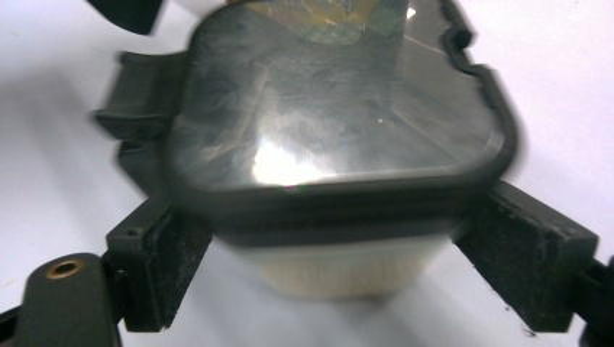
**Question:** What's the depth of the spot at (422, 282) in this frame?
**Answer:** 130 mm.

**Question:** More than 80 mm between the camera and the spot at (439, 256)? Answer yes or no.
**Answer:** Yes.

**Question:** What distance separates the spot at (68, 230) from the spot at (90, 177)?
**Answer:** 32 mm.

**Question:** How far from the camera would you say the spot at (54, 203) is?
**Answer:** 171 mm.

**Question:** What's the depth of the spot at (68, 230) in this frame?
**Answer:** 161 mm.

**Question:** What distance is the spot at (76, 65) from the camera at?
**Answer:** 234 mm.

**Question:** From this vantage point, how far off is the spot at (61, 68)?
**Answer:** 234 mm.

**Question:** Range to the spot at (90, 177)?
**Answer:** 178 mm.

